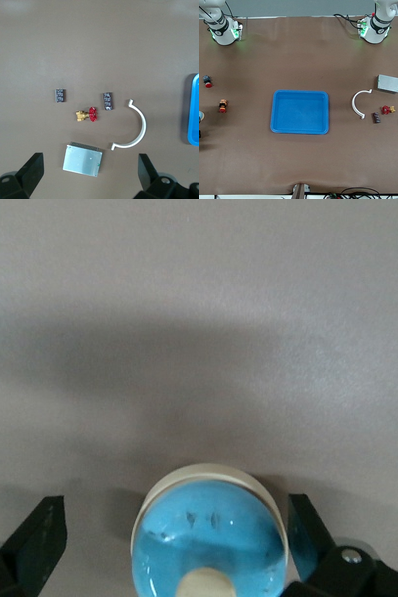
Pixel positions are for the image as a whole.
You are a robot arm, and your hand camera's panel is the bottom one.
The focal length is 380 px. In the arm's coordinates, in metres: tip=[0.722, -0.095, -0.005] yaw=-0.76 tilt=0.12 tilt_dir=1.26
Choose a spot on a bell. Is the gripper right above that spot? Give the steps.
Bell: pixel (208, 532)
Spot straight below the gripper: (175, 501)
Gap right in the image ~ 0.015 m
Gap up in the image ~ 0.002 m
Image right, in the arm's axes = (cos(yaw), sin(yaw)) = (cos(-0.76), sin(-0.76)) = (0.725, -0.689)
Image up, in the arm's axes = (-sin(yaw), cos(yaw)) = (0.689, 0.725)
Move = gap right * image right + gap up * image up = 0.015 * (0.725, -0.689) + 0.002 * (0.689, 0.725) = (0.012, -0.009) m
Target = tip + move = (0.722, -0.095) + (0.012, -0.009) = (0.734, -0.104) m
Distance to move = sqrt(0.012**2 + (-0.009)**2) = 0.015 m
Lined up (within 0.02 m)? 0.015 < 0.02, so yes
